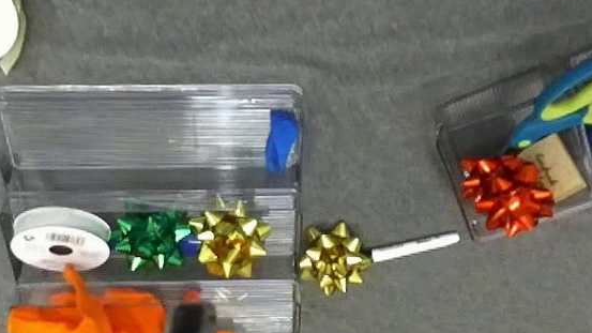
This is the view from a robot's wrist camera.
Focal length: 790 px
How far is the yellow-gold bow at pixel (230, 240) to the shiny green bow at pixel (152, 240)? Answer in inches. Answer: 2.6 in.
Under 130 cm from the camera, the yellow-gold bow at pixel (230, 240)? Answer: Yep.
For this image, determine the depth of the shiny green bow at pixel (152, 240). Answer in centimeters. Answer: 65.7 cm.
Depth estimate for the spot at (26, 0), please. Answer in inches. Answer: 23.9 in.
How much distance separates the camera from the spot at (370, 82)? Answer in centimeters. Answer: 67.0 cm.
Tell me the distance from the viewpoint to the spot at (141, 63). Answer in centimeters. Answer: 64.5 cm.
